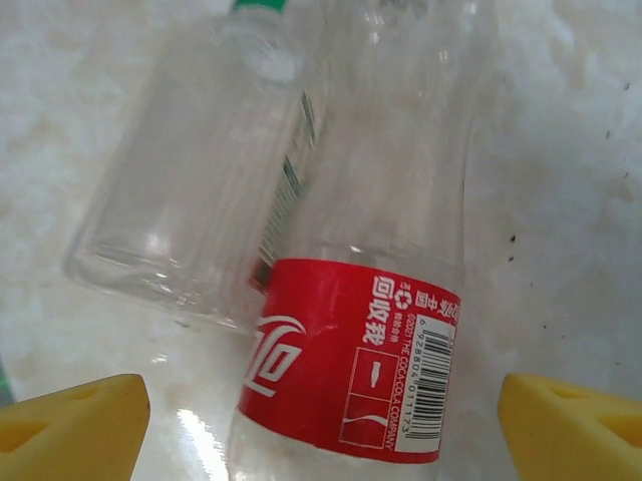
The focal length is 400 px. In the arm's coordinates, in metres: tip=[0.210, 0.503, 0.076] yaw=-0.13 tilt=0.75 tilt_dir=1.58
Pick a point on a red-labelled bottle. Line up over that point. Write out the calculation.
Red-labelled bottle: at (351, 380)
Going straight down, the gripper lands at: (324, 393)
Gap right in the picture ≈ 0.007 m
Gap up in the picture ≈ 0.003 m
Picture right, in the arm's axes = (cos(yaw), sin(yaw)) = (cos(-0.13), sin(-0.13)) = (0.992, -0.130)
Picture up, in the arm's axes = (-sin(yaw), cos(yaw)) = (0.130, 0.992)
Move = gap right × picture right + gap up × picture up = 0.007 × (0.992, -0.130) + 0.003 × (0.130, 0.992) = (0.007, 0.002) m
New position = tip + move = (0.210, 0.503) + (0.007, 0.002) = (0.217, 0.505) m
Length of the move = √(0.007² + 0.002²) = 0.007 m
Lined up to begin with (within 0.02 m)? 0.007 < 0.02, so yes
